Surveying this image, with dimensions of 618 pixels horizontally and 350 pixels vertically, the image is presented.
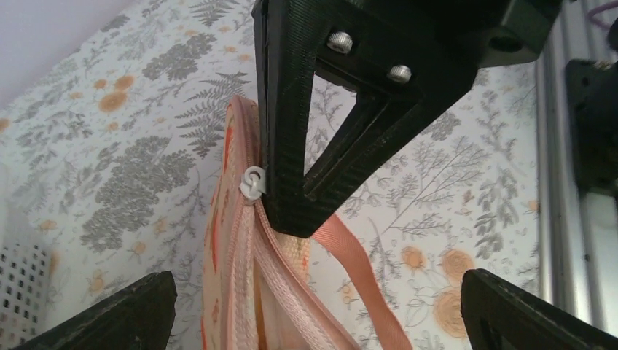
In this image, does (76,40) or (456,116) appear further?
(76,40)

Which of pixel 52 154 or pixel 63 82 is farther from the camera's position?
pixel 63 82

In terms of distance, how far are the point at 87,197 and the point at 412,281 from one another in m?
0.361

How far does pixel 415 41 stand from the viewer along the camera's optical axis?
0.089 m

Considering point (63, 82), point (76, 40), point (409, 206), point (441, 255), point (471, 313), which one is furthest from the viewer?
point (76, 40)

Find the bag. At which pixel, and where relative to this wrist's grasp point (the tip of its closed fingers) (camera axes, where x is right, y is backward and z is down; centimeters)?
[240, 291], offset (-2.2, 0.3, 0.0)

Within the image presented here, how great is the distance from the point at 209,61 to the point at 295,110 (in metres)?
0.442

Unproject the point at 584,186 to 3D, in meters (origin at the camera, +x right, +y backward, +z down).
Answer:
(0.270, -0.307, 0.012)

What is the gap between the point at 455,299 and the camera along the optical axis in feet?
0.869

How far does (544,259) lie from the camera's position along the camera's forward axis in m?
0.277

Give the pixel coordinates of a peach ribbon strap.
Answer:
(364,270)

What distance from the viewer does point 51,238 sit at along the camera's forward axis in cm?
33.0

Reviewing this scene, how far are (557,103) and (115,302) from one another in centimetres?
46.7

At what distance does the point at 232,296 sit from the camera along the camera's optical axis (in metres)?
0.091

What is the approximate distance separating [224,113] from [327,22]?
0.354 m

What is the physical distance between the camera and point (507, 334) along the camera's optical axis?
0.240 feet

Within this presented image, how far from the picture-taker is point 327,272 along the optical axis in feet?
0.941

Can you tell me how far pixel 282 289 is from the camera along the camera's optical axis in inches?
3.93

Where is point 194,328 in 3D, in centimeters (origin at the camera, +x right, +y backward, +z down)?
(-9.9, -26.9, 13.3)
